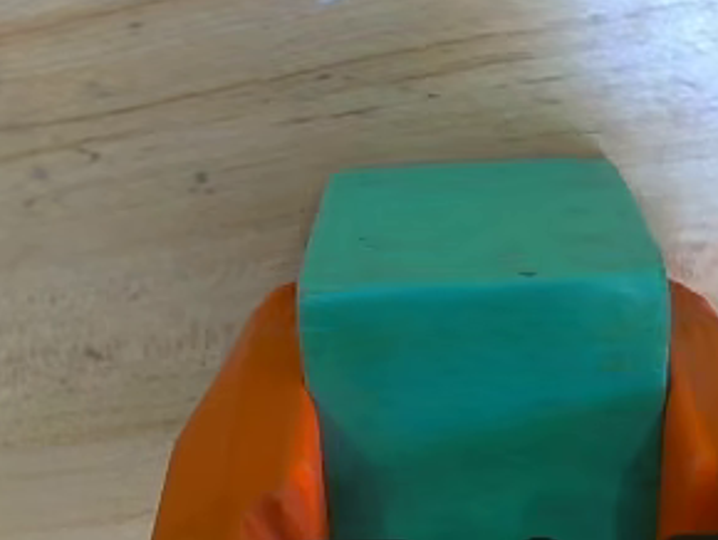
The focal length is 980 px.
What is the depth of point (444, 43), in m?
0.133
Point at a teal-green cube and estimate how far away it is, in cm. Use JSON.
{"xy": [481, 300], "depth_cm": 10.5}
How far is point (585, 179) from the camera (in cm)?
12.9
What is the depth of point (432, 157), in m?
0.140
